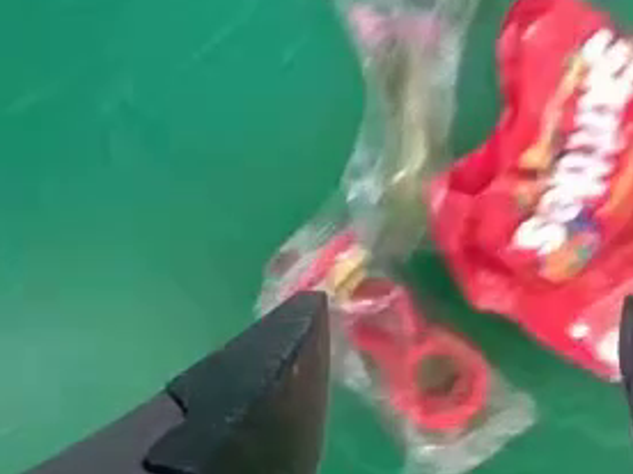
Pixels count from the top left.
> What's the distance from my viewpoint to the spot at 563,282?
Somewhere near 18.1 centimeters.
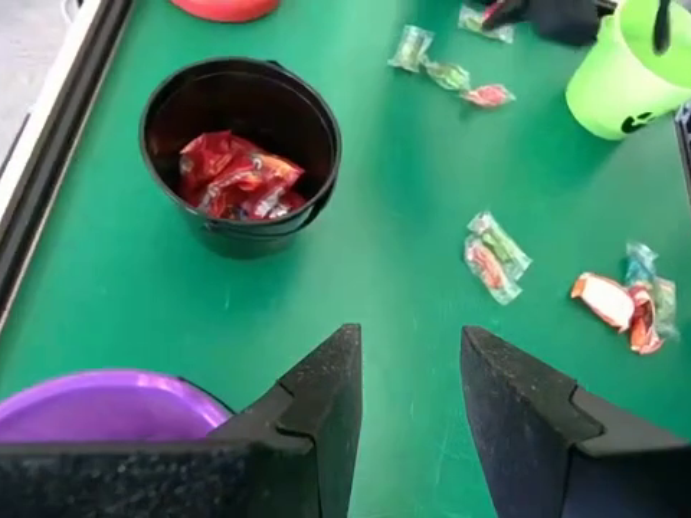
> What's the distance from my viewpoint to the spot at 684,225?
Somewhere near 57.2 centimeters.
